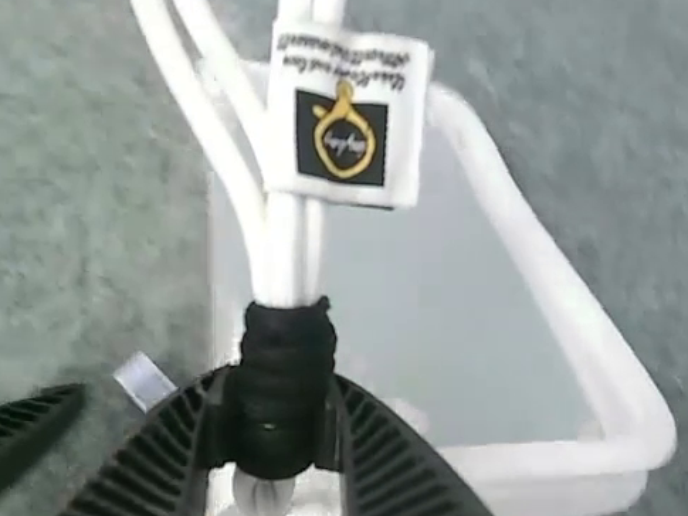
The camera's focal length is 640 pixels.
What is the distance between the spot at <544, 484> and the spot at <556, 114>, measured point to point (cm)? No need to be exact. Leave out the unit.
25
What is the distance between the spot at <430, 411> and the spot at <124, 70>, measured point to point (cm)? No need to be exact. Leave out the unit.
25
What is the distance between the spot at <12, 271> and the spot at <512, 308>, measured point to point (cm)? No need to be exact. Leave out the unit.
25
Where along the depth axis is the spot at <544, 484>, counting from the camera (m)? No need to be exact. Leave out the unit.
0.26
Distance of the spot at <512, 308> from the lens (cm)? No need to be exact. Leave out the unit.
34
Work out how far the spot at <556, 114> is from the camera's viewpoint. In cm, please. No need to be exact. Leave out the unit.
42
